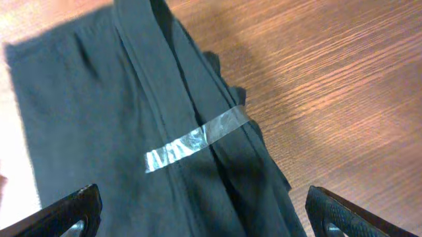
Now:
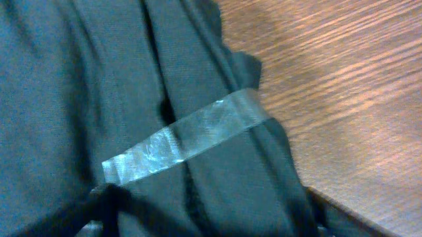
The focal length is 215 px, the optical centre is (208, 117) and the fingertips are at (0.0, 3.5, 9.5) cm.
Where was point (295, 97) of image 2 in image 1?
[268, 106]
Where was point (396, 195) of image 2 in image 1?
[328, 163]
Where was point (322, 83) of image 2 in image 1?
[284, 97]
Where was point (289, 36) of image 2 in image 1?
[263, 66]
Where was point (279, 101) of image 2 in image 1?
[258, 109]
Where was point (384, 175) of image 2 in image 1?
[321, 152]
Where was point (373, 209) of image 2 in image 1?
[314, 172]
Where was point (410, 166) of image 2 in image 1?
[336, 146]
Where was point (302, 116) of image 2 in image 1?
[273, 118]
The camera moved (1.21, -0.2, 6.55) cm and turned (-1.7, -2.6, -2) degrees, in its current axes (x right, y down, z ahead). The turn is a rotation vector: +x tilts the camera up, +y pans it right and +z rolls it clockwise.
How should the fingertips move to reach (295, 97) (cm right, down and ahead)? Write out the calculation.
Same point in image 1: (268, 106)
Lens distortion: small
Without the rotation = (268, 106) rotated by (1.7, 2.6, 2) degrees = (279, 102)
Disparity in x = 279 - 295 = -16 px
Pixels from centre = 279 - 208 = 71 px
Depth = (focal length * move right - pixels from centre * move ahead) / disparity = (215 * 1.21 - 71 * 6.55) / (-16) = (260.15 - 465.05) / (-16) = -204.9 / (-16) = 12.8 cm
Right of the camera = (x - centre x) * depth / focal length = (295 - 208) * 12.8 / 215 = 5.2 cm
Down from the camera = (y - centre y) * depth / focal length = (97 - 117) * 12.8 / 215 = -1.2 cm
From the fingertips = (right, down, depth) - fingertips = (5.2, -1.2, 12.8) - (0.0, 3.5, 9.5) = (5.2, -4.7, 3.3) cm
Between the fingers? no
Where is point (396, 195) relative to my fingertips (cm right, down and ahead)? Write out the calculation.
Same point in image 1: (328, 163)
Lens distortion: small
Without the rotation = (328, 163) rotated by (1.7, 2.6, 2) degrees = (339, 162)
Disparity in x = 339 - 396 = -57 px
Pixels from centre = 339 - 208 = 131 px
Depth = (focal length * move right - pixels from centre * move ahead) / disparity = (215 * 1.21 - 131 * 6.55) / (-57) = (260.15 - 858.05) / (-57) = -597.9 / (-57) = 10.5 cm
Right of the camera = (x - centre x) * depth / focal length = (396 - 208) * 10.5 / 215 = 9.2 cm
Down from the camera = (y - centre y) * depth / focal length = (195 - 117) * 10.5 / 215 = 3.8 cm
From the fingertips = (right, down, depth) - fingertips = (9.2, 3.8, 10.5) - (0.0, 3.5, 9.5) = (9.2, 0.3, 1.0) cm
Between the fingers? no
